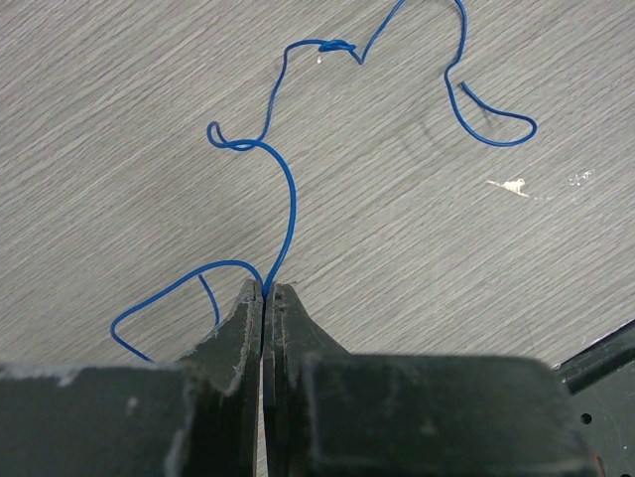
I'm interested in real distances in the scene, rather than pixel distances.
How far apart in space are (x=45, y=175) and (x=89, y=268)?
60 millimetres

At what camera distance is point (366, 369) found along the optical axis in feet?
0.112

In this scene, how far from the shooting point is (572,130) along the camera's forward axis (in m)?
0.244

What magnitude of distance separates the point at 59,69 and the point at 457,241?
9.70 inches

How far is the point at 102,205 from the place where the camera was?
238mm

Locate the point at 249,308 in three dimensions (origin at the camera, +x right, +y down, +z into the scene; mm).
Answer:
(-18, 19, 113)

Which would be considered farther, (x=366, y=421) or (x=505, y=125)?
(x=505, y=125)

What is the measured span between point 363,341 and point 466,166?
4.45 inches

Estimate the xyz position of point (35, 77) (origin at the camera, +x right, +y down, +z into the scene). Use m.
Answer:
(-0.162, -0.093, 0.231)

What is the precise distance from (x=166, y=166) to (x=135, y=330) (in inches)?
3.85

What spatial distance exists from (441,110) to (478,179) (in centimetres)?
4.3

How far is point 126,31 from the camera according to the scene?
0.759ft

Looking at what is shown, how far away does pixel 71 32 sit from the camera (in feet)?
0.755

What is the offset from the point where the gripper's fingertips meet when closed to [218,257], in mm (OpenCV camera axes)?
(-40, -8, 94)

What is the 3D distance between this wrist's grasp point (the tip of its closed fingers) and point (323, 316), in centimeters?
10.4

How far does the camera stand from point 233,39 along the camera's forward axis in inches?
9.20

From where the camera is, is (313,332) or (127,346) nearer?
(313,332)

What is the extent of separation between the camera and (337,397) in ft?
0.107

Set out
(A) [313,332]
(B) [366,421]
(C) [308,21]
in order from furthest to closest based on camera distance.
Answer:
(C) [308,21] → (A) [313,332] → (B) [366,421]

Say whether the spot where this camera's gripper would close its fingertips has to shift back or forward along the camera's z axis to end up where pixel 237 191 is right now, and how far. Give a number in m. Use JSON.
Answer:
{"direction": "forward", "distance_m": 0.091}

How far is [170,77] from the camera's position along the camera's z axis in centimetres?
23.4

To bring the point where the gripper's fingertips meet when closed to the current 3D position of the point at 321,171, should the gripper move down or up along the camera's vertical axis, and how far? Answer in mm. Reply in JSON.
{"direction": "up", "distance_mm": 56}

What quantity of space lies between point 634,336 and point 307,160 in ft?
0.678

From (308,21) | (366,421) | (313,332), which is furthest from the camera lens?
(308,21)

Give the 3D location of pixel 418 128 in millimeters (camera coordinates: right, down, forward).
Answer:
(55, -60, 241)

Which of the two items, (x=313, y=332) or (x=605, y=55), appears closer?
(x=313, y=332)

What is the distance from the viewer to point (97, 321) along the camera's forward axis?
0.795ft
